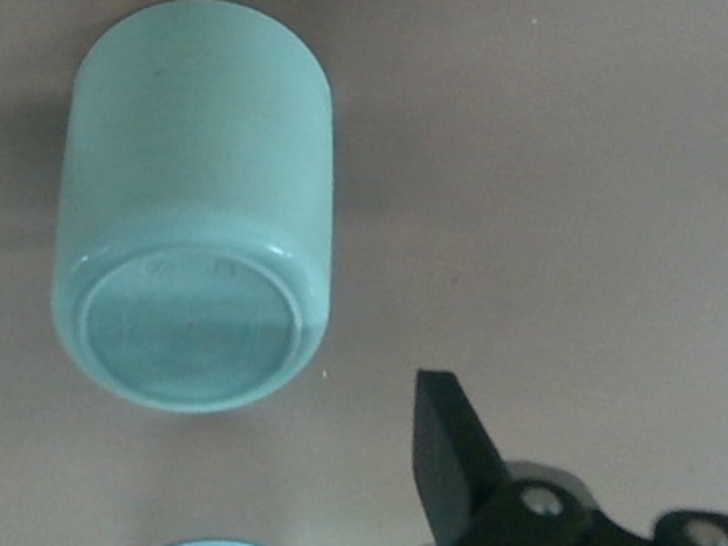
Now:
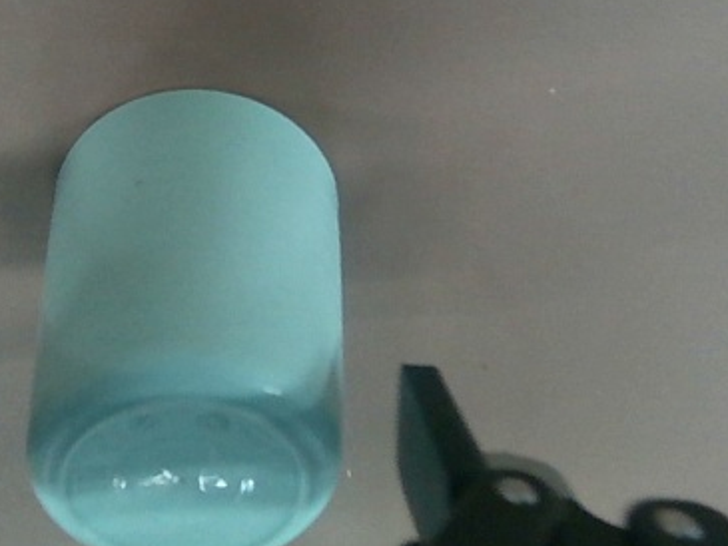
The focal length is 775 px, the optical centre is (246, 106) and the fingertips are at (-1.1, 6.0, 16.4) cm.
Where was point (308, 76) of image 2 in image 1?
out of view
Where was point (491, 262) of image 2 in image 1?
[467, 192]
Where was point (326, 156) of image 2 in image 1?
[323, 68]
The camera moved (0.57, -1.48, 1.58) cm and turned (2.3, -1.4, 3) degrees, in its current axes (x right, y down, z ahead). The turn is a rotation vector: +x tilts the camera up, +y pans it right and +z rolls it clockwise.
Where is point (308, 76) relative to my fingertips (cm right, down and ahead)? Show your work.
Same point in image 1: out of view, so can't triangulate
Depth: about 19.0 cm
Right of the camera = (x - centre x) * depth / focal length = (308 - 246) * 19.0 / 775 = 1.5 cm
Down from the camera = (y - centre y) * depth / focal length = (76 - 106) * 19.0 / 775 = -0.7 cm
Offset = (right, down, depth) - fingertips = (1.5, -0.7, 19.0) - (-1.1, 6.0, 16.4) = (2.6, -6.7, 2.6) cm
Between the fingers? no
